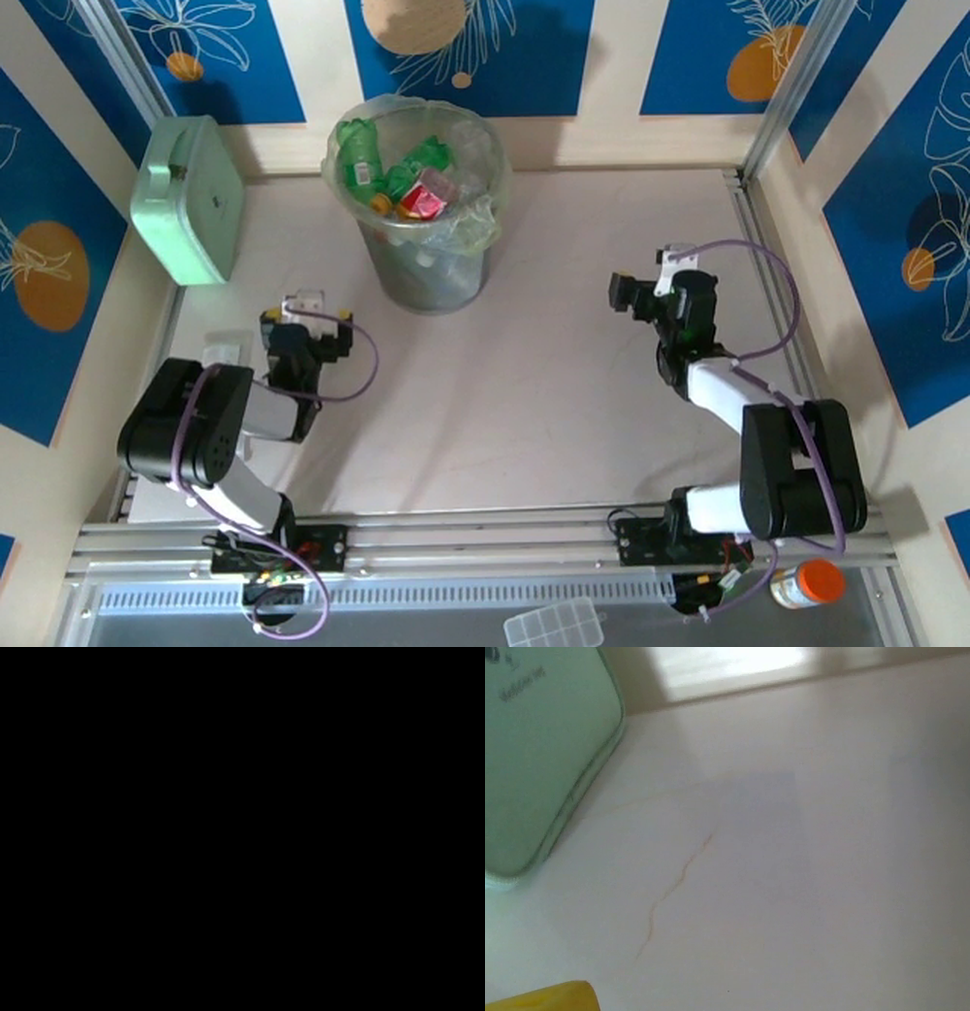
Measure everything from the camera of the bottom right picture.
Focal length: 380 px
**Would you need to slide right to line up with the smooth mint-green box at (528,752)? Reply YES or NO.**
NO

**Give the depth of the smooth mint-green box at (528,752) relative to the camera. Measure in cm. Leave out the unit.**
25.6

